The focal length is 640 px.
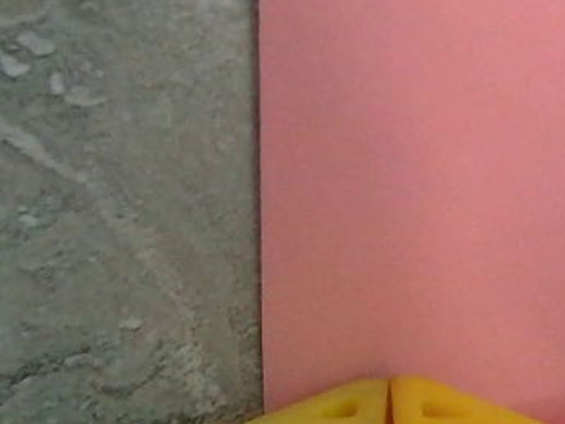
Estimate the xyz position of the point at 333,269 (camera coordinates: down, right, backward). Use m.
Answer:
(0.007, 0.007, -0.084)

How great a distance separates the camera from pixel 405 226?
0.283 ft

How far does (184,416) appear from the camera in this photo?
8.1cm

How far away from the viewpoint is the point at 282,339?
0.083 meters

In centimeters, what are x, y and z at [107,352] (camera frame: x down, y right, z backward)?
(1.5, -1.9, -7.5)

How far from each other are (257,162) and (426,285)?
31 millimetres

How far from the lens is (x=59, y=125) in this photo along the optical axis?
0.067m

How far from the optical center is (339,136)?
0.259 ft

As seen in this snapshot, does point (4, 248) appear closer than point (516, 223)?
Yes

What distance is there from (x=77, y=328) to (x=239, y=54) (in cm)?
3.4

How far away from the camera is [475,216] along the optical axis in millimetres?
91

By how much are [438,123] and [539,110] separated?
0.019 meters

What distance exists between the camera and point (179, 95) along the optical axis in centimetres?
7.0

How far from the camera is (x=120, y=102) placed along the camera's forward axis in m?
0.068

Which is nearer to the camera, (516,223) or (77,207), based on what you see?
(77,207)

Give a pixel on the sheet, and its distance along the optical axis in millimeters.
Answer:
(549,105), 91 millimeters

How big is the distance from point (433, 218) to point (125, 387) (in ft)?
0.145
